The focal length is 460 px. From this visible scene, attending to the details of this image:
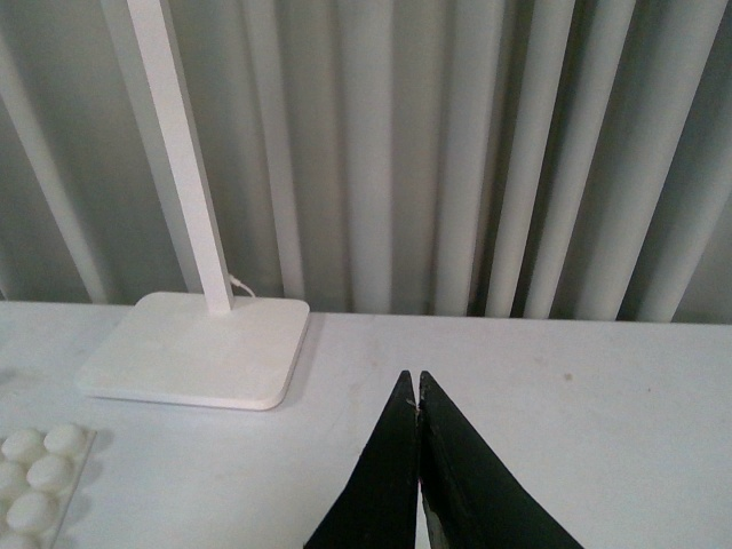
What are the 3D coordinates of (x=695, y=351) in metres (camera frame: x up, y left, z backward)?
(-0.076, -0.350, -0.479)

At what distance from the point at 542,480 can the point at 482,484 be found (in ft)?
1.122

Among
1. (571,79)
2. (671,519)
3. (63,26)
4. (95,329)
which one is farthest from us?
(95,329)

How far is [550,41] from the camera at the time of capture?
1.260 ft

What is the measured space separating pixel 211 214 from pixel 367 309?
23.1cm

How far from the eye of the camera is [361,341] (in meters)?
0.508

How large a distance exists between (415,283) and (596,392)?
246 millimetres

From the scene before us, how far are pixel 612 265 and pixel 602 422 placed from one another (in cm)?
18.4

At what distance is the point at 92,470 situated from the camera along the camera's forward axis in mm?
374

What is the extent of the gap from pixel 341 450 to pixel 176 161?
0.298 m

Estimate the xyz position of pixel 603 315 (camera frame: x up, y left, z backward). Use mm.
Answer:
(-42, -281, -538)

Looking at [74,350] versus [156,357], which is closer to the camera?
[156,357]

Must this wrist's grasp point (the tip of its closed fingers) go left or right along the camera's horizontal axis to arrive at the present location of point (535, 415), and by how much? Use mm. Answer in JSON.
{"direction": "right", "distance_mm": 146}

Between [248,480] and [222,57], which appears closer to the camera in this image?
[248,480]

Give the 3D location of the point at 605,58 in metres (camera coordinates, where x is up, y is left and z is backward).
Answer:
(0.190, -0.206, -0.388)

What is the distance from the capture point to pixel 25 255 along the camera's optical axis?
2.015 feet

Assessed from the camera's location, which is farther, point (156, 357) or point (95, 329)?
point (95, 329)

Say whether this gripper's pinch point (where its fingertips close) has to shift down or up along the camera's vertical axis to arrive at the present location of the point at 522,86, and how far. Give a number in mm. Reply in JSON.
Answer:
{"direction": "up", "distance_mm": 203}

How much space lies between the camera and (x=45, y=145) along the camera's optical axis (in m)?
0.511

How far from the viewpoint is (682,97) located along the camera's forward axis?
39.2 centimetres

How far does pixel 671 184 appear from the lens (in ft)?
1.533

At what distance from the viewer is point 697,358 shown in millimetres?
470

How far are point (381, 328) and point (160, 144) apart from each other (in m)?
0.320

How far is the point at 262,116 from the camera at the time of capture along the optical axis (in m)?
0.482

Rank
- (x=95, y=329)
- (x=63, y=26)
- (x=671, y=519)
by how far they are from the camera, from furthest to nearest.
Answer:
(x=95, y=329) → (x=63, y=26) → (x=671, y=519)

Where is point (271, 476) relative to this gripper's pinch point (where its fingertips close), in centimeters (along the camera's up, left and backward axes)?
(-13.7, 8.5, -26.7)

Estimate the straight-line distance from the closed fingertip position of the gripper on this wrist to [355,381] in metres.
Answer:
0.364
